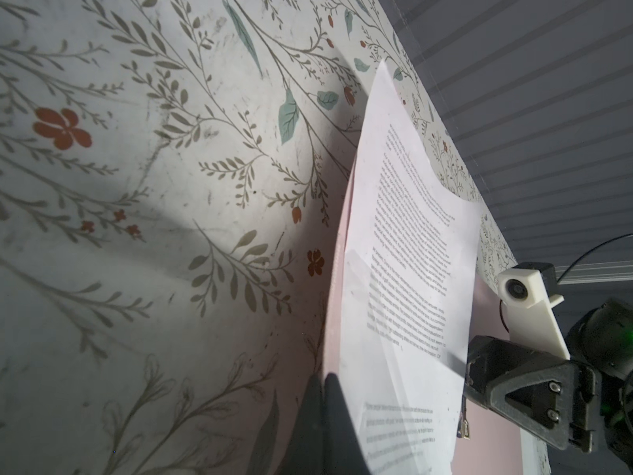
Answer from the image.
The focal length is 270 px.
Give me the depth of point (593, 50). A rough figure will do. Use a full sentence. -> The depth of point (593, 50) is 35 cm.
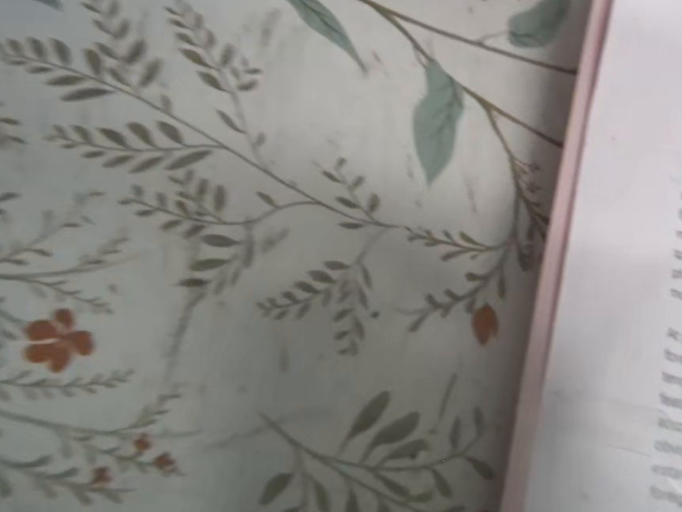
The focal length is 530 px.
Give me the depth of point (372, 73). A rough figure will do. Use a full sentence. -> The depth of point (372, 73) is 17 cm.
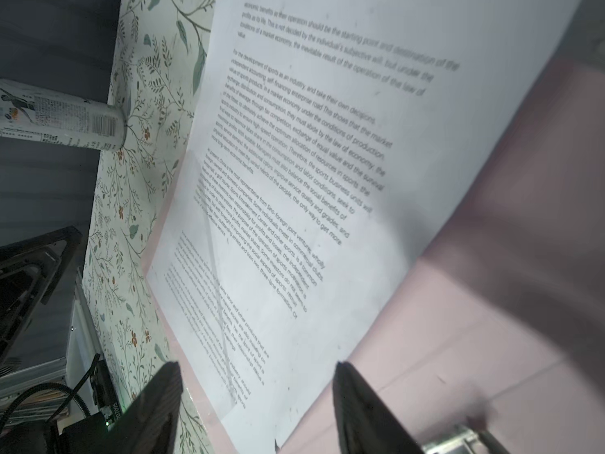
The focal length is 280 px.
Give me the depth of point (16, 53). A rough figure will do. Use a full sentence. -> The depth of point (16, 53) is 31 cm.
